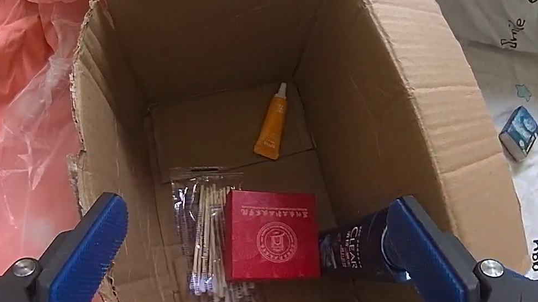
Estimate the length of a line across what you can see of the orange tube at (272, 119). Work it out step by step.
Physical size ≈ 6.9 cm
Opposite edges: (265, 157), (278, 88)
Apparent size = √((278 - 265)² + (157 - 88)²) = 70 px
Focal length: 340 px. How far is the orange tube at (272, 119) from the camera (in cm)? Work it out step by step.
Depth = focal length · physical size / apparent size = 340 · 6.9 / 70 = 33.5 cm
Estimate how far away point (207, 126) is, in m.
0.314
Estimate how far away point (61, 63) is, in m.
0.274
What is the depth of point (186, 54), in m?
0.262
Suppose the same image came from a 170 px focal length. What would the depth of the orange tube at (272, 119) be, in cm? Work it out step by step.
Depth = focal length · physical size / apparent size = 170 · 6.9 / 70 = 16.8 cm
